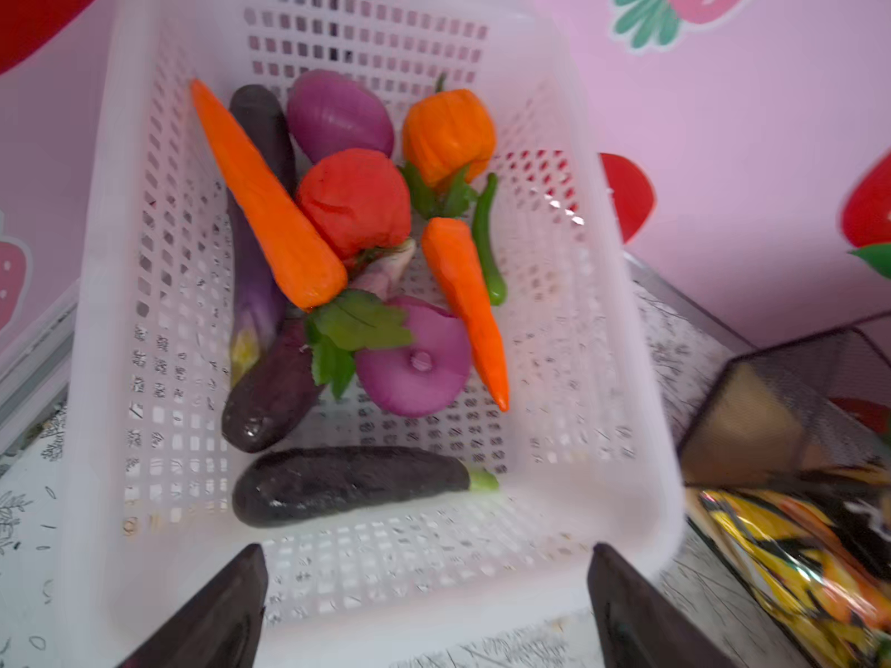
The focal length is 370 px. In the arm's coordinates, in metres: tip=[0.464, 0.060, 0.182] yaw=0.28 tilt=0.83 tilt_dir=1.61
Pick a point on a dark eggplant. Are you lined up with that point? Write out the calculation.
Dark eggplant: pixel (351, 483)
Going straight down, the gripper lands at: (360, 519)
Offset right in the image ~ -0.011 m
Offset up in the image ~ 0.021 m
Image right, in the arm's axes = (cos(yaw), sin(yaw)) = (cos(0.28), sin(0.28)) = (0.961, 0.276)
Image up, in the arm's axes = (-sin(yaw), cos(yaw)) = (-0.276, 0.961)
Move = offset right * image right + offset up * image up = -0.011 * (0.961, 0.276) + 0.021 * (-0.276, 0.961) = (-0.016, 0.017) m
New position = tip + move = (0.464, 0.060) + (-0.016, 0.017) = (0.448, 0.077) m
Distance to move = sqrt((-0.016)**2 + 0.017**2) = 0.023 m
Lined up (within 0.02 m)? 0.023 >= 0.02, so no
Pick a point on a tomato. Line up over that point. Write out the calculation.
Tomato: pixel (357, 199)
Going straight down, the gripper lands at: (360, 519)
Offset right in the image ~ -0.020 m
Offset up in the image ~ 0.169 m
Image right, in the arm's axes = (cos(yaw), sin(yaw)) = (cos(0.28), sin(0.28)) = (0.961, 0.276)
Image up, in the arm's axes = (-sin(yaw), cos(yaw)) = (-0.276, 0.961)
Move = offset right * image right + offset up * image up = -0.020 * (0.961, 0.276) + 0.169 * (-0.276, 0.961) = (-0.066, 0.157) m
New position = tip + move = (0.464, 0.060) + (-0.066, 0.157) = (0.398, 0.217) m
Distance to move = sqrt((-0.066)**2 + 0.157**2) = 0.170 m
Lined up already (within 0.02 m)? 0.170 >= 0.02, so no
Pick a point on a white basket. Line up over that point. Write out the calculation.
White basket: pixel (102, 290)
Going straight down, the gripper lands at: (360, 519)
Offset right in the image ~ -0.117 m
Offset up in the image ~ 0.088 m
Image right, in the arm's axes = (cos(yaw), sin(yaw)) = (cos(0.28), sin(0.28)) = (0.961, 0.276)
Image up, in the arm's axes = (-sin(yaw), cos(yaw)) = (-0.276, 0.961)
Move = offset right * image right + offset up * image up = -0.117 * (0.961, 0.276) + 0.088 * (-0.276, 0.961) = (-0.137, 0.052) m
New position = tip + move = (0.464, 0.060) + (-0.137, 0.052) = (0.327, 0.112) m
Distance to move = sqrt((-0.137)**2 + 0.052**2) = 0.147 m
Lined up already (within 0.02 m)? 0.147 >= 0.02, so no
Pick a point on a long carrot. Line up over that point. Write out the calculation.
Long carrot: pixel (269, 196)
Going straight down, the gripper lands at: (360, 519)
Offset right in the image ~ -0.068 m
Offset up in the image ~ 0.164 m
Image right, in the arm's axes = (cos(yaw), sin(yaw)) = (cos(0.28), sin(0.28)) = (0.961, 0.276)
Image up, in the arm's axes = (-sin(yaw), cos(yaw)) = (-0.276, 0.961)
Move = offset right * image right + offset up * image up = -0.068 * (0.961, 0.276) + 0.164 * (-0.276, 0.961) = (-0.111, 0.139) m
New position = tip + move = (0.464, 0.060) + (-0.111, 0.139) = (0.353, 0.199) m
Distance to move = sqrt((-0.111)**2 + 0.139**2) = 0.178 m
Lined up already (within 0.02 m)? 0.178 >= 0.02, so no
